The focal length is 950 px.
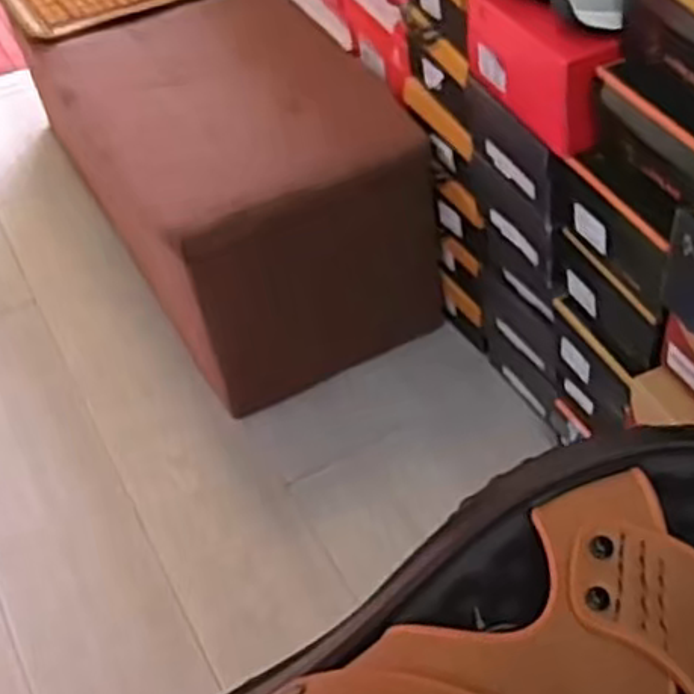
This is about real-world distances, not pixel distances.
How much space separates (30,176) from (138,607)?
3.473 ft

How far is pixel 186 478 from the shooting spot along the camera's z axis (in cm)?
149.0

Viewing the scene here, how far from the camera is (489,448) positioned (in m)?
1.445

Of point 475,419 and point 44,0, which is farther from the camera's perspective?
point 44,0

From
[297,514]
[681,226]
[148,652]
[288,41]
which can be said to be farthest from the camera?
[288,41]

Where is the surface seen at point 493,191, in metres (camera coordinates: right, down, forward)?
(0.203, -0.211, 1.296)

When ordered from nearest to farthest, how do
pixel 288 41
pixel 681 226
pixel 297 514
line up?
pixel 681 226, pixel 297 514, pixel 288 41

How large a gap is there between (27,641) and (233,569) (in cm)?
27.4

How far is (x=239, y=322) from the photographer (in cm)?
143.7

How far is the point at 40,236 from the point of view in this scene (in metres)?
1.916

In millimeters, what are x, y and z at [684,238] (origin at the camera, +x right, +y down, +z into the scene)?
(326, -106, 886)

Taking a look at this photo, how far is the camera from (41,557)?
4.701 feet

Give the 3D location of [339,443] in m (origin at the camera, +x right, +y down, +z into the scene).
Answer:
(-0.007, 0.154, 1.509)

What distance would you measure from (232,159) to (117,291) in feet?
1.426

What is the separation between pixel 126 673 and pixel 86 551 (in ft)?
0.737

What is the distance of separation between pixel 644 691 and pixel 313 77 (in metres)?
1.401

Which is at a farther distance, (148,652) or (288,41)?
(288,41)

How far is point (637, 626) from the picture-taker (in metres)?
0.248

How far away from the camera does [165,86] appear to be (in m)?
1.590

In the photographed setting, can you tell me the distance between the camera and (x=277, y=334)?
148.2cm

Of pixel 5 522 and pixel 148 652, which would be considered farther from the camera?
pixel 5 522

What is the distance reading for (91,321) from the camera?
5.703ft

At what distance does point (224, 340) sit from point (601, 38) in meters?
0.714
